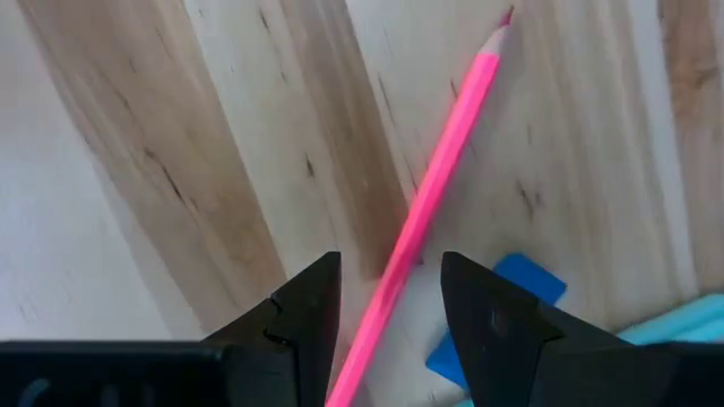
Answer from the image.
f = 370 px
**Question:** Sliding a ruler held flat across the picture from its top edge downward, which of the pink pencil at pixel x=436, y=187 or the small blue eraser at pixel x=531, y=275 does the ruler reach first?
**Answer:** the pink pencil

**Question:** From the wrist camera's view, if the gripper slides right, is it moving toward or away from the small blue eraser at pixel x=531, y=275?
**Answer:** toward

